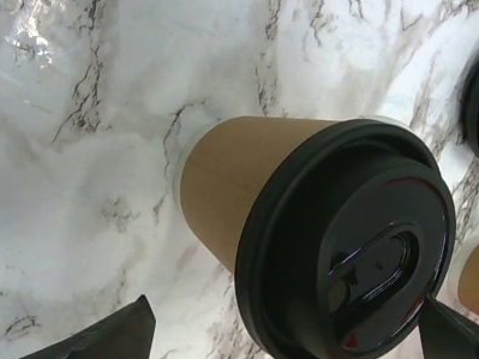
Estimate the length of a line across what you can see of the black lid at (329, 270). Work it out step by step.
True span ≈ 8.7 cm
Edge pixels: (275, 357), (415, 136)
Apparent span = √((415 − 275)² + (357 − 136)²) = 262 px
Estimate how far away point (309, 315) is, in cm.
13.6
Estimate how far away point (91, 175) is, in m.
0.195
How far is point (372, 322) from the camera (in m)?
0.161
